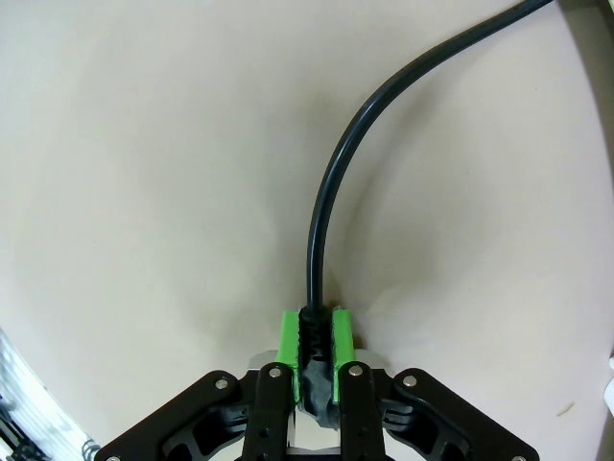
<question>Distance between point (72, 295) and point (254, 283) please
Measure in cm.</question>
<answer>approx 11.4 centimetres</answer>
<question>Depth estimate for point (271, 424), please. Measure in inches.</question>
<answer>It's about 3.2 inches away.</answer>
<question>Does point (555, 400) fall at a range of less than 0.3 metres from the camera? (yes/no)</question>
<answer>Yes.</answer>
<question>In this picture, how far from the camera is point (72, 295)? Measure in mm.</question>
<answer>Somewhere near 168 millimetres.</answer>
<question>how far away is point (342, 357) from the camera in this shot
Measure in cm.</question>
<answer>It's 11.6 centimetres away.</answer>
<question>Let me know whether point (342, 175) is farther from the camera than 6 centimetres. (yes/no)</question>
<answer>Yes.</answer>
